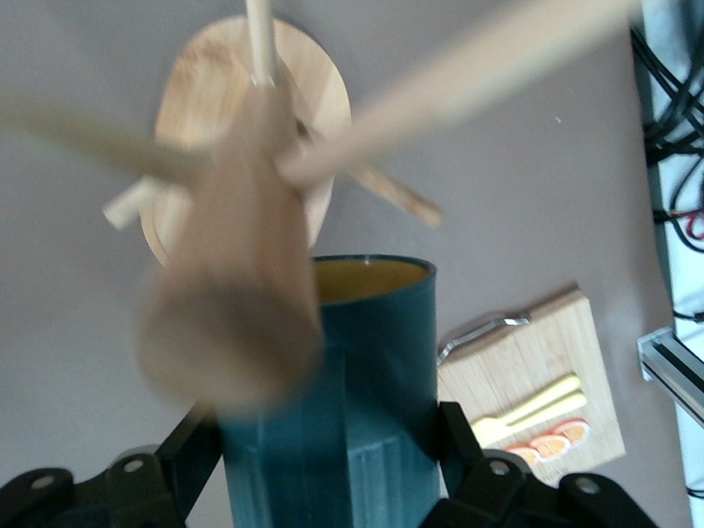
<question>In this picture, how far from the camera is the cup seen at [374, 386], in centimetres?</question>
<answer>Somewhere near 11.5 cm.</answer>
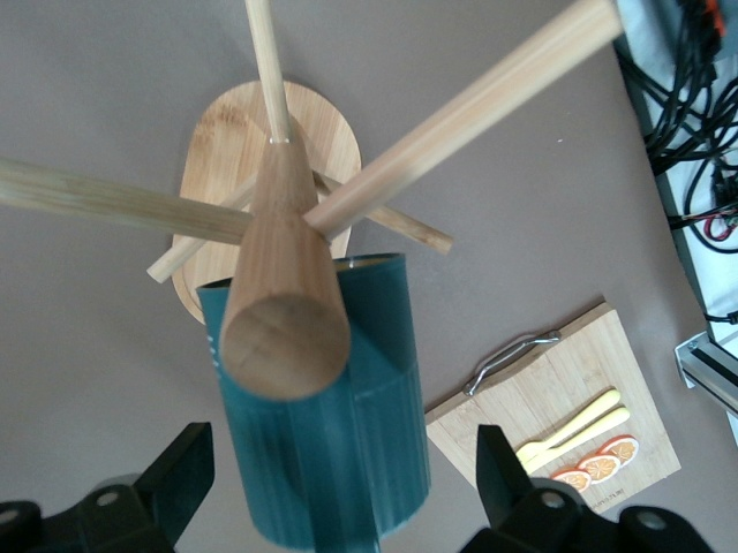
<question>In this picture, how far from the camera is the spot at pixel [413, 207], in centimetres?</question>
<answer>Somewhere near 38.7 cm.</answer>
